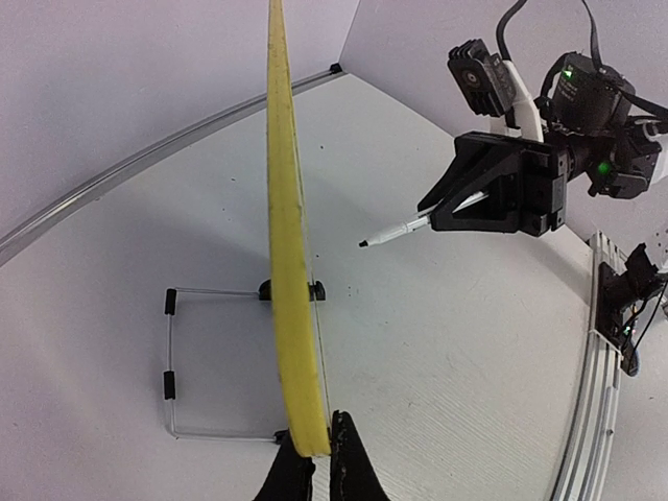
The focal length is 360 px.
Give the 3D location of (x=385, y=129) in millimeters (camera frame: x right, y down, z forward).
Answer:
(118, -223, 664)

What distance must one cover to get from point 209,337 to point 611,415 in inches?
23.41

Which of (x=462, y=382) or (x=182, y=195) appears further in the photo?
(x=182, y=195)

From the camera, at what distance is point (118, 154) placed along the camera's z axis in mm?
462

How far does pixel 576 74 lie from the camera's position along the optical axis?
0.716 feet

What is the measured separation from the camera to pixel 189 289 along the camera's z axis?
0.372m

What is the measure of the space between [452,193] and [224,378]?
0.268m

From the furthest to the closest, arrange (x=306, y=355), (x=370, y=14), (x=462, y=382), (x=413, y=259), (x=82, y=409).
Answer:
(x=370, y=14), (x=413, y=259), (x=462, y=382), (x=82, y=409), (x=306, y=355)

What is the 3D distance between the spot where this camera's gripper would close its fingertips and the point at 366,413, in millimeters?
278

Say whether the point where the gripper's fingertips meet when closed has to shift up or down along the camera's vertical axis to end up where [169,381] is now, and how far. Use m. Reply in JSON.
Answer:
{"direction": "down", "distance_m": 0.080}

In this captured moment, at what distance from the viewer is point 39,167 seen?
34.9 cm

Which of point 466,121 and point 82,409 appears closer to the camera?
point 82,409

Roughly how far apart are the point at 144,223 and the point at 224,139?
20.2cm

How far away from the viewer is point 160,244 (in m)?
0.394

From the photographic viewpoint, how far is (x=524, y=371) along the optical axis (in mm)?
416

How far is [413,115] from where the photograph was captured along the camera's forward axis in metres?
0.737

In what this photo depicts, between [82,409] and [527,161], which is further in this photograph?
[82,409]

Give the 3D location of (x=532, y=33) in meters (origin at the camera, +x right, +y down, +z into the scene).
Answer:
(0.407, -0.411, 0.529)

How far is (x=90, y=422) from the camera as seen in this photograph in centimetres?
25.8

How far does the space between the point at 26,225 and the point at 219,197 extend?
0.923 feet

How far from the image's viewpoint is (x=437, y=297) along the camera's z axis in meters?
0.452

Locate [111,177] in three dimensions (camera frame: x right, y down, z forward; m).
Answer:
(-0.309, -0.096, 0.445)

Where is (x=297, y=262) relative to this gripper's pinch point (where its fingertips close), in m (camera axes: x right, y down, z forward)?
(-0.005, -0.049, -0.034)

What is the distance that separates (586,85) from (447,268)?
1.054ft

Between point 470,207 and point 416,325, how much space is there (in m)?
0.216

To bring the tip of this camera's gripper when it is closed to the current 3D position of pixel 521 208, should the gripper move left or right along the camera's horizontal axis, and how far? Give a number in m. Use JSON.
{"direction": "right", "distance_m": 0.149}

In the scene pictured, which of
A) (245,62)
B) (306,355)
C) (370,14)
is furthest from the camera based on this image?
(370,14)
